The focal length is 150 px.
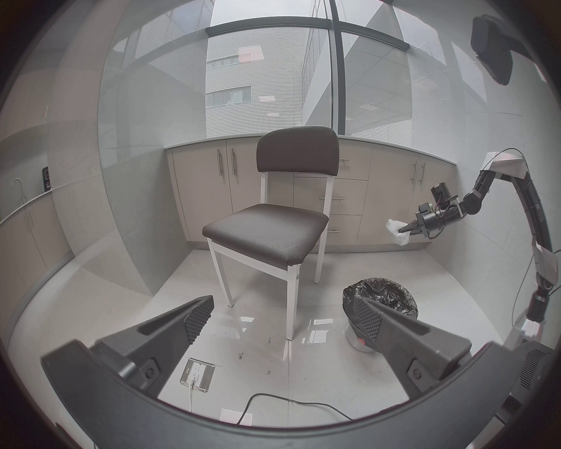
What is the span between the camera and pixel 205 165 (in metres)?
0.80

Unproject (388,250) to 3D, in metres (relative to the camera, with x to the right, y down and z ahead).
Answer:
(0.889, 0.207, 1.075)

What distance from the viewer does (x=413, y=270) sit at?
84.7 centimetres

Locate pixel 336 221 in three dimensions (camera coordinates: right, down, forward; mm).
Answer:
(356, -23, 931)

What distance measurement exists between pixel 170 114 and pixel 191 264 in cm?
102.8

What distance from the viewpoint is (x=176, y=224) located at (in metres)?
0.91

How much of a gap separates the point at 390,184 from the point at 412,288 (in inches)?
26.50

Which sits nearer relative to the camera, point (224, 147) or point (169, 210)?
point (224, 147)

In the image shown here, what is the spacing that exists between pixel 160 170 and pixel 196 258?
658 millimetres

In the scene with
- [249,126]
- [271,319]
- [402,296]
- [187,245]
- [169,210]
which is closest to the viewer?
[402,296]

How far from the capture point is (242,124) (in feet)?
3.79

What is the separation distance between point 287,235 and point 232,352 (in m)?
0.53

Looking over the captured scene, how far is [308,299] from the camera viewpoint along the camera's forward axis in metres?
0.73

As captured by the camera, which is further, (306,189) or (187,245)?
(187,245)

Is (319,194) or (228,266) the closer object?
(319,194)

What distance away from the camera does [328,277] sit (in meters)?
0.87

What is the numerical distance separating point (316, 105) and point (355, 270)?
1.34m

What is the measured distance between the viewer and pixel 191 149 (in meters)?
0.76

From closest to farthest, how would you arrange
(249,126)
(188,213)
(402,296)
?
1. (402,296)
2. (188,213)
3. (249,126)

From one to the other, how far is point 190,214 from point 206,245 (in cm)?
29.5

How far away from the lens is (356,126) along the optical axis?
1058mm

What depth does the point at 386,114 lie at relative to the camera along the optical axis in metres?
0.98

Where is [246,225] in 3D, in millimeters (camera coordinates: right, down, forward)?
(-112, 3, 493)
